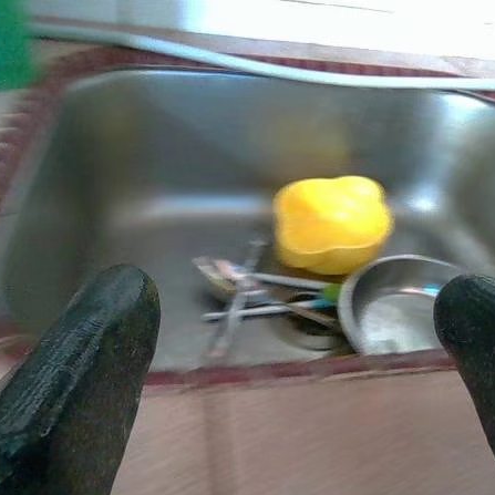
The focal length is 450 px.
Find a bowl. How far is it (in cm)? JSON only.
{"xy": [394, 316], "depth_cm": 38.1}
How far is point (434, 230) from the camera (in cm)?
47.5
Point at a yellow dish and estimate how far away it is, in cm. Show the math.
Position in the image: (331, 222)
Edges: (273, 231), (392, 226)
Apparent size = √((392 - 273)² + (231 - 226)²) = 119 px
True size ≈ 10.9 cm
Distance = focal length · true size / apparent size = 450 · 10.9 / 119 = 41.2 cm
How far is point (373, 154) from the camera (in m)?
0.46
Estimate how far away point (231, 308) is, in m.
0.37
